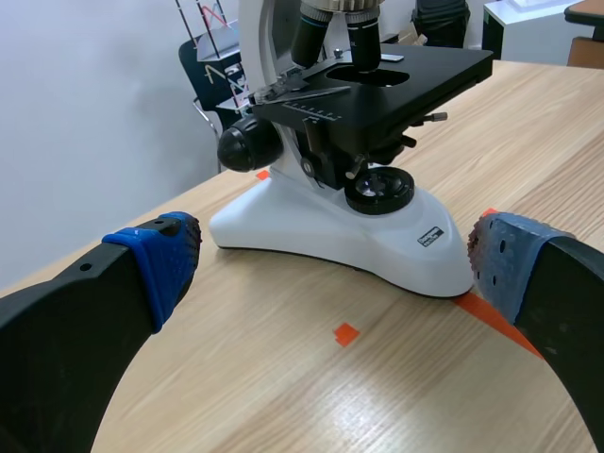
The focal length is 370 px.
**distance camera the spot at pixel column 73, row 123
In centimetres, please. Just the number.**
113.8

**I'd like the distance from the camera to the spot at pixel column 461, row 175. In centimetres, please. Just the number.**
47.7

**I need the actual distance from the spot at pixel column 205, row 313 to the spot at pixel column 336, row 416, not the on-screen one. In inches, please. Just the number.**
7.0

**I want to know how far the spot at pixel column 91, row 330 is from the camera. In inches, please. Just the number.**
3.0

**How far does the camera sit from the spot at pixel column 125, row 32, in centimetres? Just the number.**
115.4

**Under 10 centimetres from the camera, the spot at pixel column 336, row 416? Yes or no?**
no

